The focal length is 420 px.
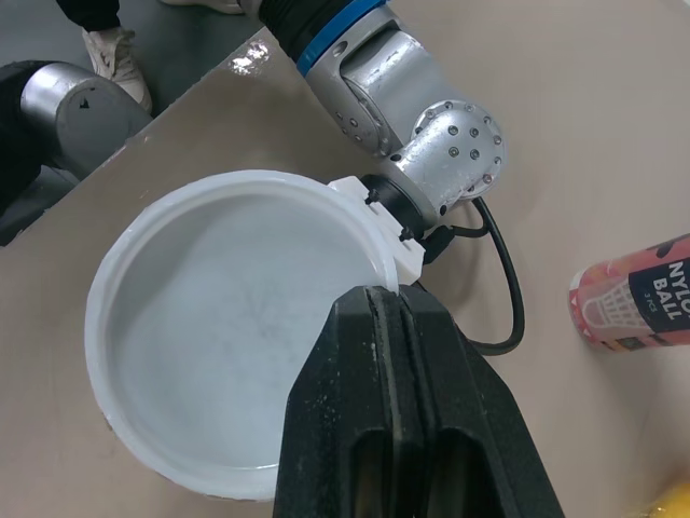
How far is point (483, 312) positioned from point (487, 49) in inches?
8.62

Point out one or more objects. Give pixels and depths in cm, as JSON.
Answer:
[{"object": "white lid", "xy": [237, 324], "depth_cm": 11.0}]

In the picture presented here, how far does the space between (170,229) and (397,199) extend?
13.4cm

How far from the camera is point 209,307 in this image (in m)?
0.109

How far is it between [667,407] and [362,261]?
323 mm

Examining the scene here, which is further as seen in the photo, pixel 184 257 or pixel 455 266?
pixel 455 266

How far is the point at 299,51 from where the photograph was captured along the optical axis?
0.720ft

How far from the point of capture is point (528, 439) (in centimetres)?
5.9

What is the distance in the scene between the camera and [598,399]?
29.0cm

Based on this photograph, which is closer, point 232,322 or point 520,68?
point 232,322

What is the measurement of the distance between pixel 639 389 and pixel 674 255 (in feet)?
0.389

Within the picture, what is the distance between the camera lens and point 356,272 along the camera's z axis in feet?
0.353

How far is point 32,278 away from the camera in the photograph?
0.688ft

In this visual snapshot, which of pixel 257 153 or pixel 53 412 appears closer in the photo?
pixel 53 412

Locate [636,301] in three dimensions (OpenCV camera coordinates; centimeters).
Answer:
(17.7, 2.5, 25.5)

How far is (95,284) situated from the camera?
0.093 metres

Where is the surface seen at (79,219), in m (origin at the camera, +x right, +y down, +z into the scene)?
(-0.142, -0.021, 0.224)

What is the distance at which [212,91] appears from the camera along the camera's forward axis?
0.878ft
